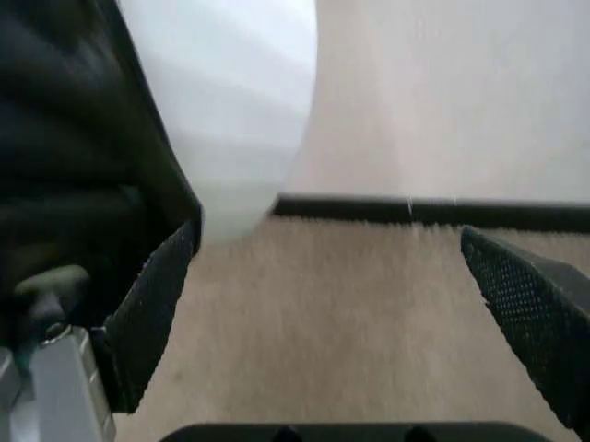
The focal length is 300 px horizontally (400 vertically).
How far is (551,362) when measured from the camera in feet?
0.258

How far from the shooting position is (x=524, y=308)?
8.8 cm

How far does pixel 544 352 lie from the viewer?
0.265 ft

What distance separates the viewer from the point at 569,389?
73 mm

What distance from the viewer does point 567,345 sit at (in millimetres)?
73

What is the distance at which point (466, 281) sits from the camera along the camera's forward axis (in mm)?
522
